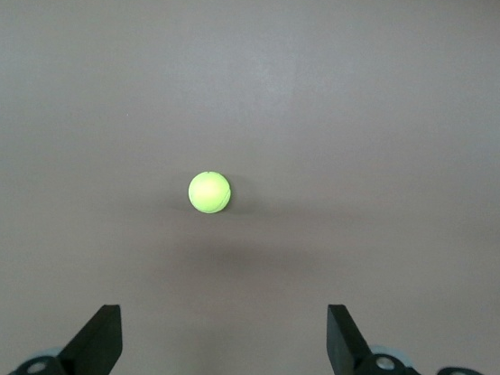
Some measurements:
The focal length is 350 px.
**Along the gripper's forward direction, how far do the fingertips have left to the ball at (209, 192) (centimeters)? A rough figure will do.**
Roughly 37 cm

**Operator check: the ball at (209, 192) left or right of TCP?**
Left

